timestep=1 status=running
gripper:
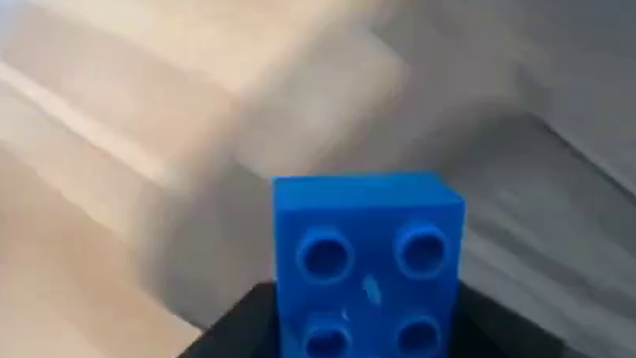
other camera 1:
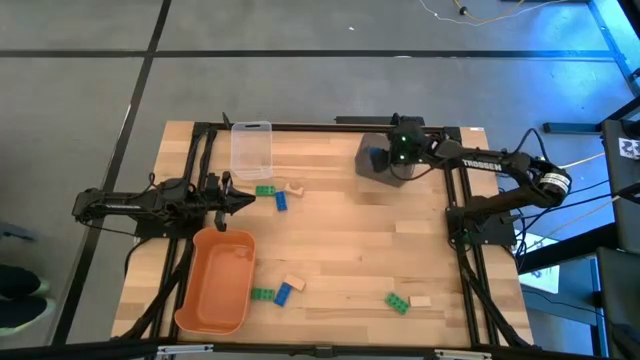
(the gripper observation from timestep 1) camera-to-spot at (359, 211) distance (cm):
8.2
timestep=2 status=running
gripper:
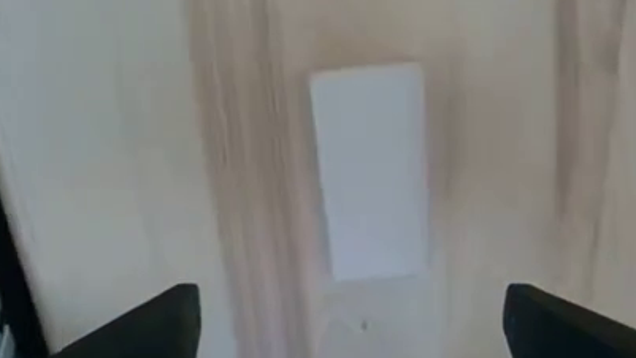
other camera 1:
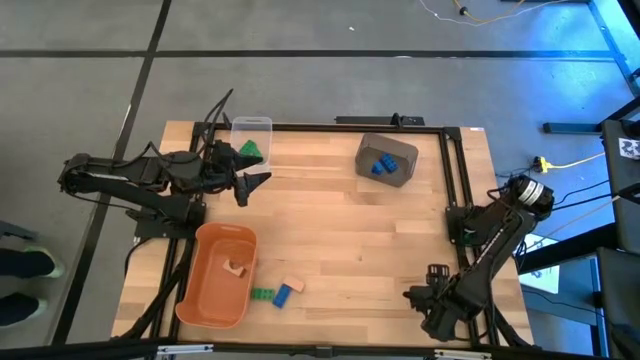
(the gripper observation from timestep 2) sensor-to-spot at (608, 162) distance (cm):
14.8
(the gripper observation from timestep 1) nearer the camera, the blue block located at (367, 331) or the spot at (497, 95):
blue block located at (367, 331)
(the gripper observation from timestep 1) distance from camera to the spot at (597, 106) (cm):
18.4
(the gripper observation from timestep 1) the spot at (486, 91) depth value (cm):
20.0
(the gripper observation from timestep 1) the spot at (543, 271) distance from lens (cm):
17.2
